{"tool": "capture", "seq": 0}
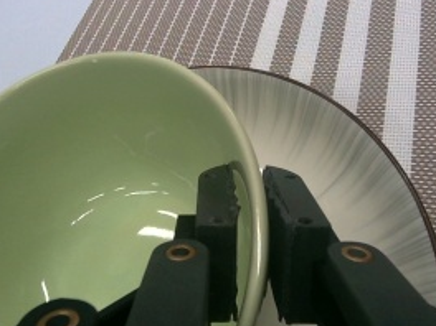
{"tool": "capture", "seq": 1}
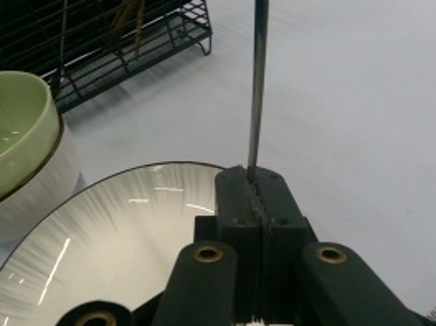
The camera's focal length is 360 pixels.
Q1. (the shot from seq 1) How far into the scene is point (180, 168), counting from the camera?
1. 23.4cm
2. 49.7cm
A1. 1.

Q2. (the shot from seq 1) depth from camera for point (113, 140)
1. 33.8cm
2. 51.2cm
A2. 1.

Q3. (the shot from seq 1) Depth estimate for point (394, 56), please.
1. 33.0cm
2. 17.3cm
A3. 1.

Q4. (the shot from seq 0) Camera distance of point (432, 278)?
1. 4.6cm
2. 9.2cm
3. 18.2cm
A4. 2.

